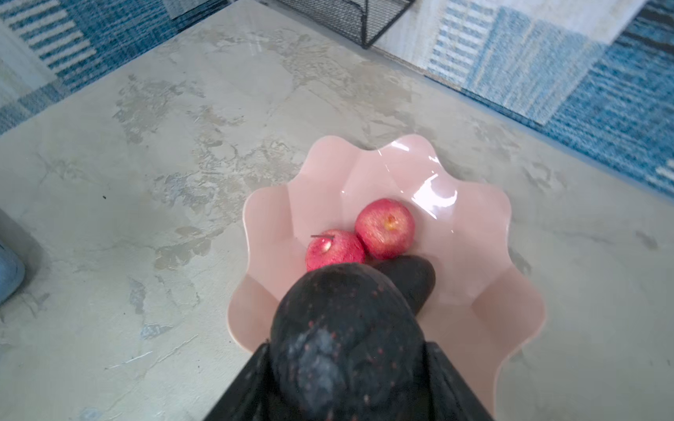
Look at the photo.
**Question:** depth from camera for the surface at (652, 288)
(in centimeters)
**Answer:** Close to 26.3 cm.

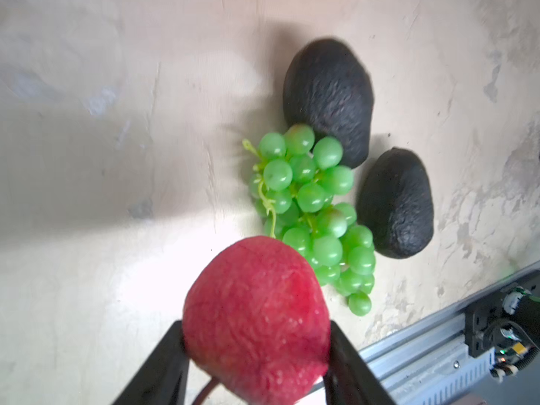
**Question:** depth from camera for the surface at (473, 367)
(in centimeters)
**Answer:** Close to 38.2 cm.

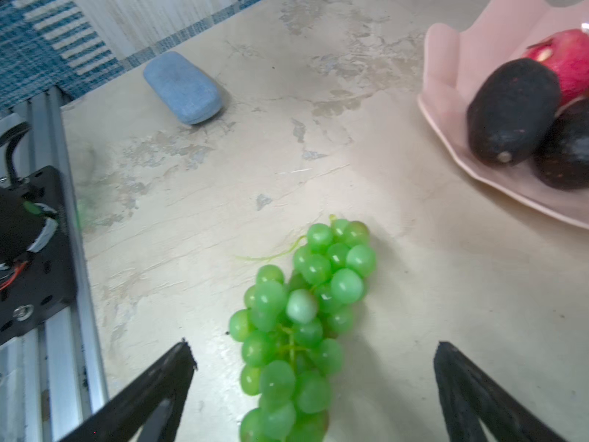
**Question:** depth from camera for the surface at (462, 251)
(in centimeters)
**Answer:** Close to 18.6 cm.

